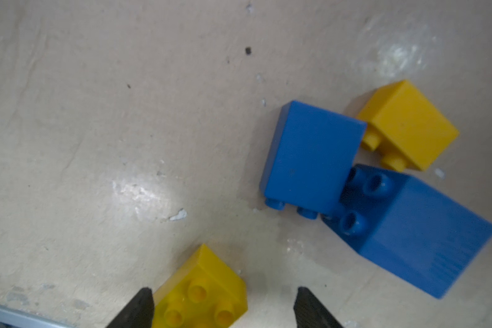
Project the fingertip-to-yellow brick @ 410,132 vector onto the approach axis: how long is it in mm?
21

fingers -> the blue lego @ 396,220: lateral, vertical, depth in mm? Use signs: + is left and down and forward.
[-61, -44, -2]

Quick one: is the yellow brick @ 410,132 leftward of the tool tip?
No

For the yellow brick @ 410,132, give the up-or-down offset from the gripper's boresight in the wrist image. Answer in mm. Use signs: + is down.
-67

